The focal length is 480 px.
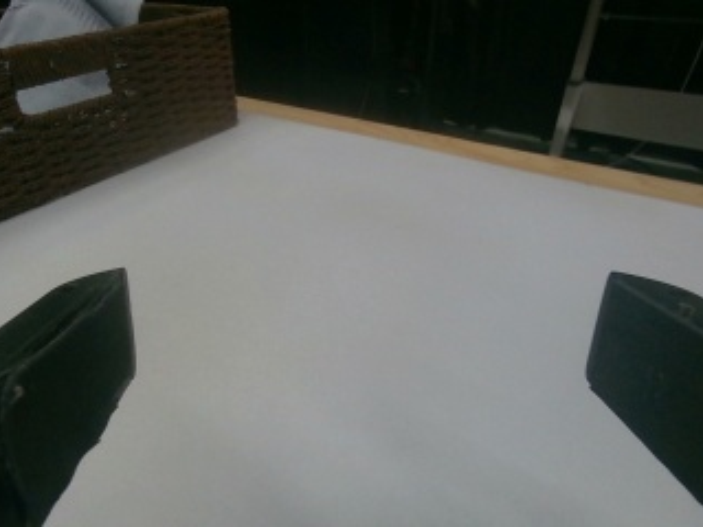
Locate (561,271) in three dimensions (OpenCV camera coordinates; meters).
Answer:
(0.131, 0.005, 0.313)

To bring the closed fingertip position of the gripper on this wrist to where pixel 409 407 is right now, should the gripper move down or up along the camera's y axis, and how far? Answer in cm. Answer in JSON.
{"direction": "down", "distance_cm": 6.0}

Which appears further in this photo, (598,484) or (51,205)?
(51,205)

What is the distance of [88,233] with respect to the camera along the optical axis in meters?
0.342

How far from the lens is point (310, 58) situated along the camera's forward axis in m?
1.708

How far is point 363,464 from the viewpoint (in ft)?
0.651

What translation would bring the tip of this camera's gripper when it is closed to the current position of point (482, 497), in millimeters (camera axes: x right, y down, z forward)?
(51, 84, 76)

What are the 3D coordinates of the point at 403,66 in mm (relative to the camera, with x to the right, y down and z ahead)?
(184, -716, 1755)

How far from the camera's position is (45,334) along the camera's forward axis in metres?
0.063

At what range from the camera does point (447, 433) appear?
0.695 feet

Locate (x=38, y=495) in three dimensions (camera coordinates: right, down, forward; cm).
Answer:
(-4.1, 3.0, 5.9)

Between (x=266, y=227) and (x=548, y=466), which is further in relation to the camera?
(x=266, y=227)

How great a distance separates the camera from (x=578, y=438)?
21.2 cm

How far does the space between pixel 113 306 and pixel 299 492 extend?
0.139m

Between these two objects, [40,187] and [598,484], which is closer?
[598,484]

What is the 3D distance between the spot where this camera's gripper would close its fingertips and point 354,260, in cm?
20.6

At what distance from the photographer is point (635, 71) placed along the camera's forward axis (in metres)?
1.648

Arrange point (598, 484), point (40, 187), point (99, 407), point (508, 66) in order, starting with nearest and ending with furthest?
point (99, 407) → point (598, 484) → point (40, 187) → point (508, 66)

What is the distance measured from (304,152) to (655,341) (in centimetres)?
42.2

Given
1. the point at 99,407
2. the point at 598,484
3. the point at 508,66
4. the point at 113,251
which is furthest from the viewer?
the point at 508,66

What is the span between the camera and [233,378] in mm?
233

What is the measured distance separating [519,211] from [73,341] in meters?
0.355

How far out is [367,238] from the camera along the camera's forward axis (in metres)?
0.341

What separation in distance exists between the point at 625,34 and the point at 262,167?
5.354 ft

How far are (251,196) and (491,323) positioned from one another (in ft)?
0.721

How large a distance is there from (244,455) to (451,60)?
1895mm

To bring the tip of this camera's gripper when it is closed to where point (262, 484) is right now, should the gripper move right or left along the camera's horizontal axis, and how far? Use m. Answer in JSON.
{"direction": "left", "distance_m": 0.035}
